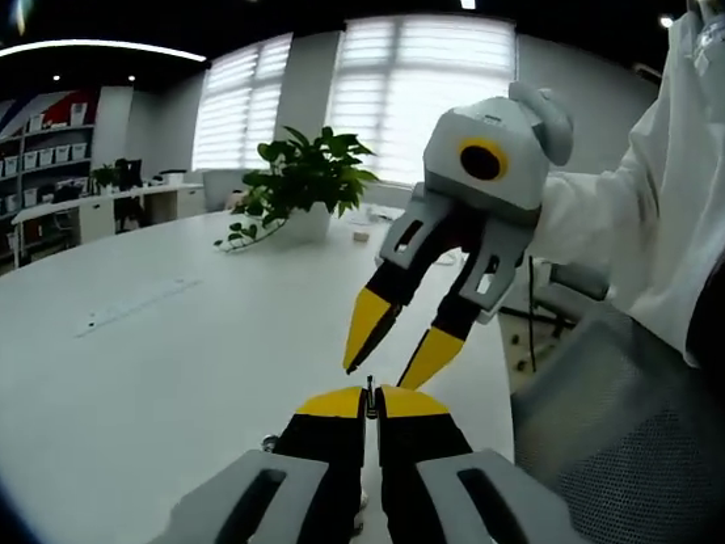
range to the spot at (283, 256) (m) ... 0.7
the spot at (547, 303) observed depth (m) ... 1.4
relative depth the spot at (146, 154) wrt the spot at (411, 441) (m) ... 3.5
